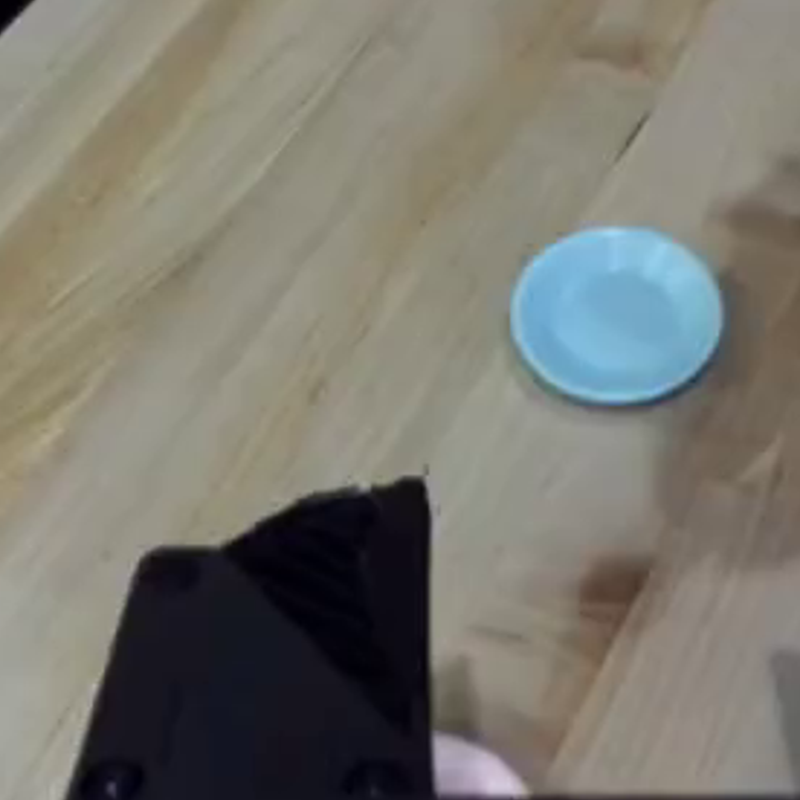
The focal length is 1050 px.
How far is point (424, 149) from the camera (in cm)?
46.6
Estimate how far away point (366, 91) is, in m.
0.49
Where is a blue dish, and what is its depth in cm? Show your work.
Location: (618, 311)
Opposite edges: (511, 317), (723, 317)
Apparent span = 723 - 511 = 212 px
True span ≈ 7.9 cm
Distance from the camera = focal length * true span / apparent span = 1050 * 7.9 / 212 = 39.1 cm
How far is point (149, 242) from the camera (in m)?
0.46
